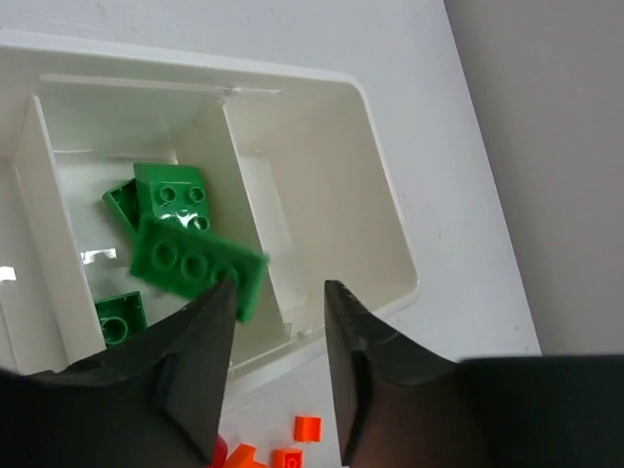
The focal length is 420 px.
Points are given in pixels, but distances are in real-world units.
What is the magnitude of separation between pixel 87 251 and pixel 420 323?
0.977 feet

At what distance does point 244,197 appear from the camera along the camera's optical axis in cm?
21.7

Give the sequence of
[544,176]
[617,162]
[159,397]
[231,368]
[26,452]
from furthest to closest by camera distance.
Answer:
[544,176]
[617,162]
[231,368]
[159,397]
[26,452]

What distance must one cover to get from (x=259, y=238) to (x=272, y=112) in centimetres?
8.5

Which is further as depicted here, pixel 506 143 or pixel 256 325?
pixel 506 143

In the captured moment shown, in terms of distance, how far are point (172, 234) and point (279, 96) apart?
0.104m

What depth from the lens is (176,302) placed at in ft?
0.806

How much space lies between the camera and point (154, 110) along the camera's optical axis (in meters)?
0.206

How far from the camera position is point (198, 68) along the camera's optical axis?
187mm

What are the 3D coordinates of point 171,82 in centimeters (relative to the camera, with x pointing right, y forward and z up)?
(-6.3, 18.9, 6.8)

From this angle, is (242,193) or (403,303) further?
(403,303)

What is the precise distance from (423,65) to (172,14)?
34.0 centimetres

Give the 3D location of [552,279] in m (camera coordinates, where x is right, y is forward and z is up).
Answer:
(0.336, 0.591, -0.063)

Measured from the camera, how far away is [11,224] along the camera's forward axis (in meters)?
0.198

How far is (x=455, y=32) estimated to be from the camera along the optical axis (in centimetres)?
64.9

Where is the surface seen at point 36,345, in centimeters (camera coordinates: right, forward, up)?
(-13.1, 19.3, -5.3)

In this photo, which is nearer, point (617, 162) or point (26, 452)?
point (26, 452)

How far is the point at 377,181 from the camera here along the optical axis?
0.260 metres

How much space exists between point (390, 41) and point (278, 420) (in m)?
0.422

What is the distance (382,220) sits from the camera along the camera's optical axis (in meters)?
0.261

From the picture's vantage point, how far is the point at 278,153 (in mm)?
308

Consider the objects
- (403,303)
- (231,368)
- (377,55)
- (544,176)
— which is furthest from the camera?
(544,176)

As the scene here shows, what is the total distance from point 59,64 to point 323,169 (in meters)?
0.166
